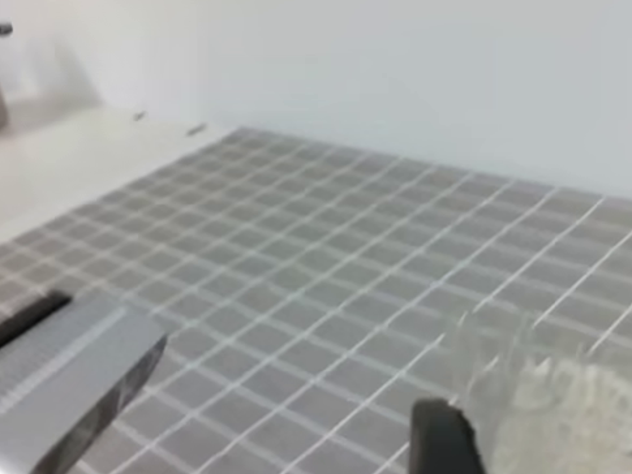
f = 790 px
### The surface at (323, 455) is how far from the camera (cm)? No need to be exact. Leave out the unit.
48

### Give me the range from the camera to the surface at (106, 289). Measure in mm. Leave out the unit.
709

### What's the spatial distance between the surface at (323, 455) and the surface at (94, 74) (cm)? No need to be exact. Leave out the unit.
92

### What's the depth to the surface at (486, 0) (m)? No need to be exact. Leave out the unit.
0.75

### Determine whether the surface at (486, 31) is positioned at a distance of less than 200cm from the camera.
yes

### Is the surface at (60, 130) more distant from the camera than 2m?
no

